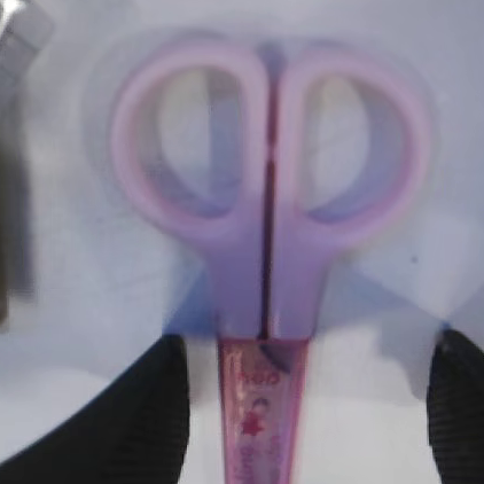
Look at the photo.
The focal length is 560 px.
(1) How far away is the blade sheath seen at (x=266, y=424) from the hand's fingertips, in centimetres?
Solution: From the end effector fingertips to the blade sheath seen at (x=266, y=424) it is 2 centimetres.
